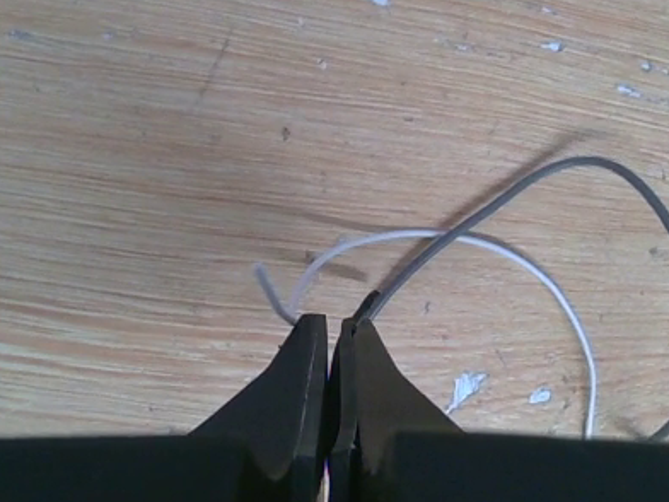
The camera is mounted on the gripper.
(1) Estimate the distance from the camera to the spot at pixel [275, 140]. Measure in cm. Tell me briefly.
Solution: Depth: 17.8 cm.
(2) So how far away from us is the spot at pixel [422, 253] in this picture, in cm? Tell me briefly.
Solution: I'd estimate 18.9 cm.
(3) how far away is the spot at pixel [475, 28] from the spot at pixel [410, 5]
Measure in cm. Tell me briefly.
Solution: Roughly 1.9 cm in a straight line.
